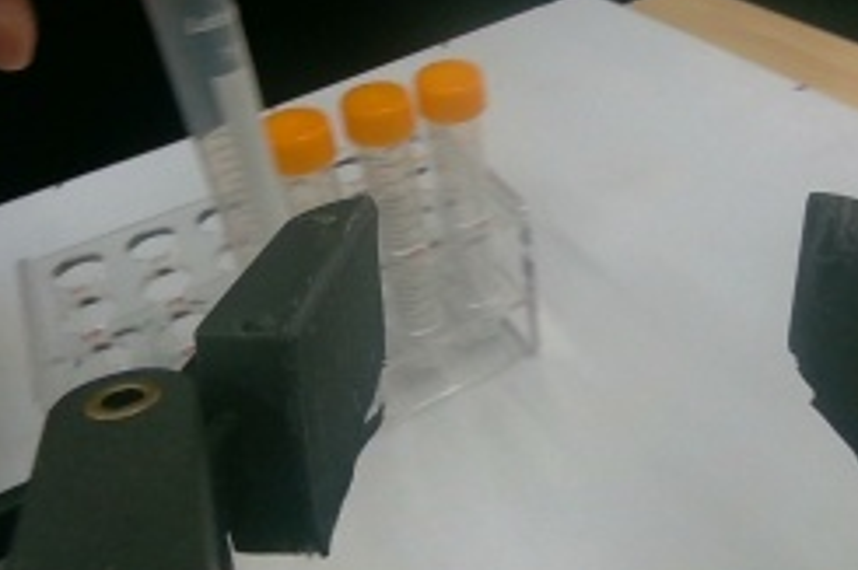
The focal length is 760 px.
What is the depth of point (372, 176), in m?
0.229
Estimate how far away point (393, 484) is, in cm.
26.0
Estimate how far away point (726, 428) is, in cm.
26.8
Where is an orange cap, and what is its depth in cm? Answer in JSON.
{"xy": [450, 78], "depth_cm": 22.3}
